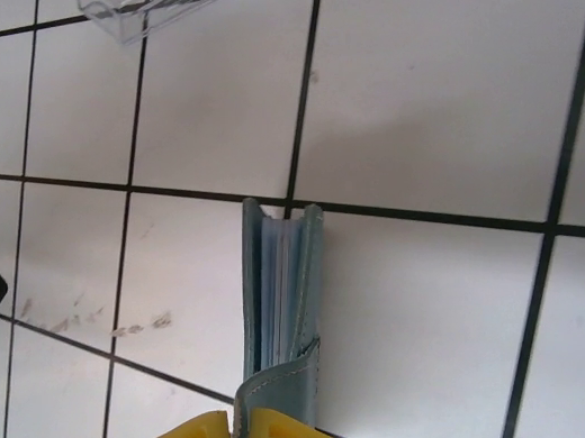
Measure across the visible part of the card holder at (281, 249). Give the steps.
Physical size ≈ 3.2 cm
Edges: (244, 330), (317, 333)
Apparent size = √((317 - 244)² + (333 - 330)²) = 73 px
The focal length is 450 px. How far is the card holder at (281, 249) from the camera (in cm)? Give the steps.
Depth = focal length × physical size / apparent size = 450 × 3.2 / 73 = 19.7 cm
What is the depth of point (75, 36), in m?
0.272
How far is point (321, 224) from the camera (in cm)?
19.1
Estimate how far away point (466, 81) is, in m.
0.164
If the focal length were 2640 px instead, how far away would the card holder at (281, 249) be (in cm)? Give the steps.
Depth = focal length × physical size / apparent size = 2640 × 3.2 / 73 = 115.7 cm
